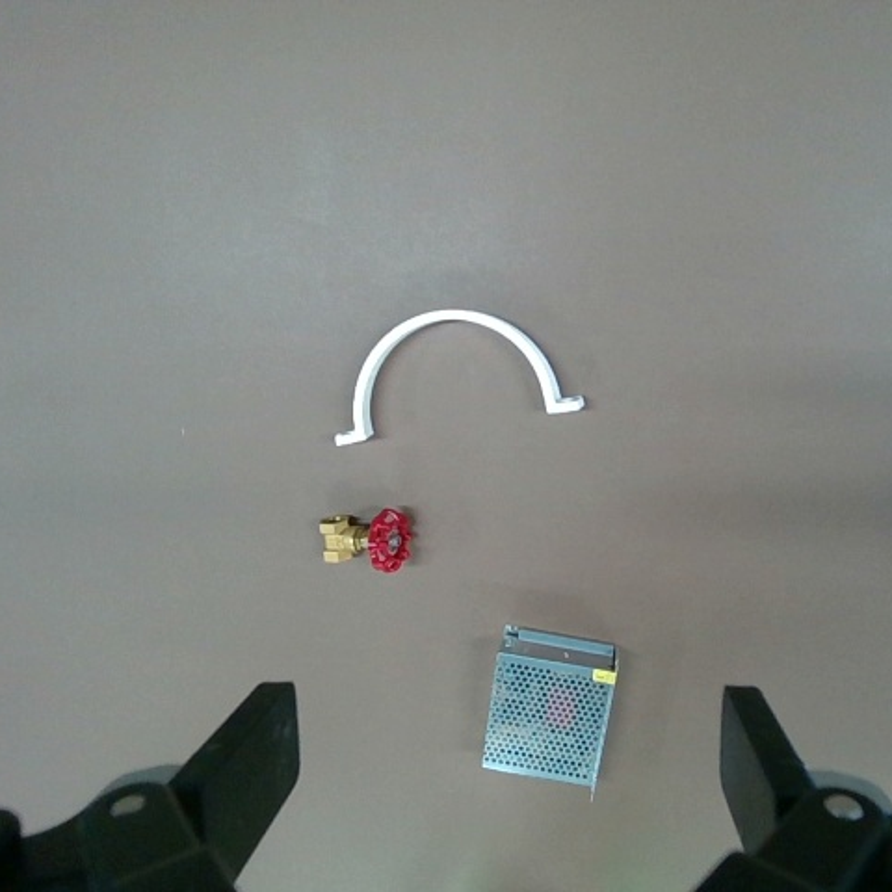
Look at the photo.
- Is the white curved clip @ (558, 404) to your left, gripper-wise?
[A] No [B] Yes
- A
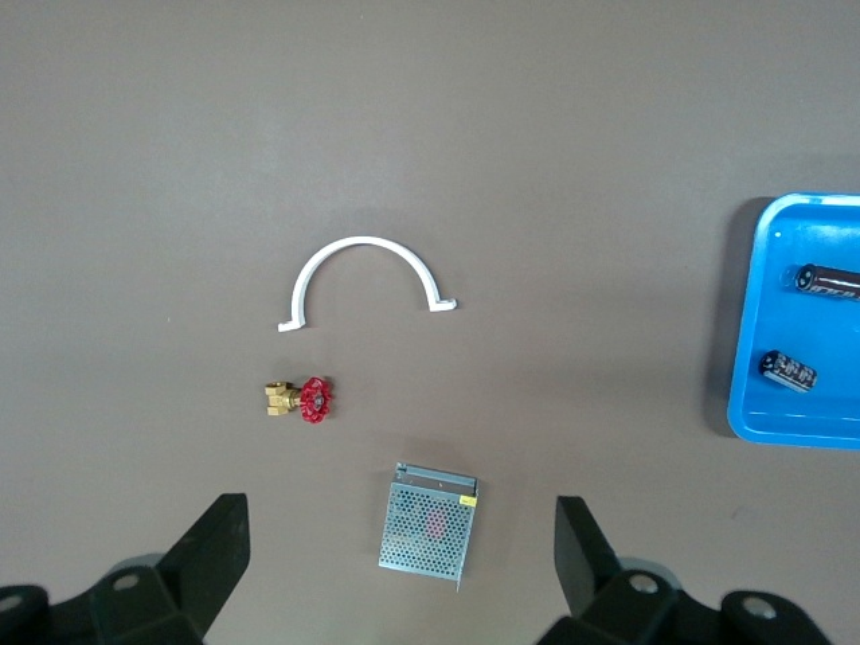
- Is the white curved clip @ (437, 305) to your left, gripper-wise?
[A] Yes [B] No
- B
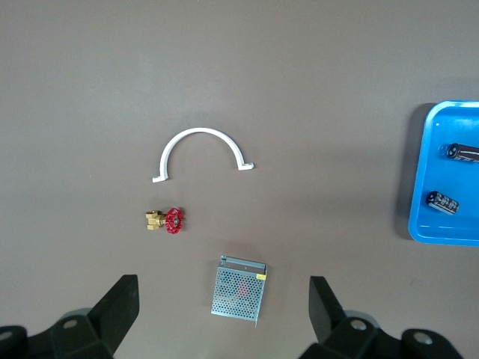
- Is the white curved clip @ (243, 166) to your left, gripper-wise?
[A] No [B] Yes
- A
